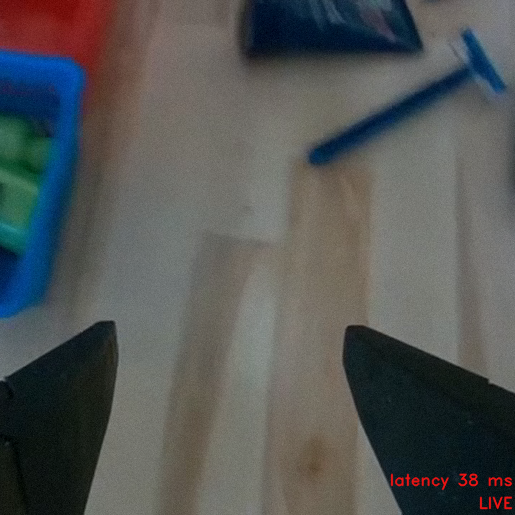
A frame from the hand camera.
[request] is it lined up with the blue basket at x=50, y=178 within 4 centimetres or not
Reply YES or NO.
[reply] NO.
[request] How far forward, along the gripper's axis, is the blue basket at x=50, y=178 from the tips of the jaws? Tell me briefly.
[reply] About 9.9 centimetres.
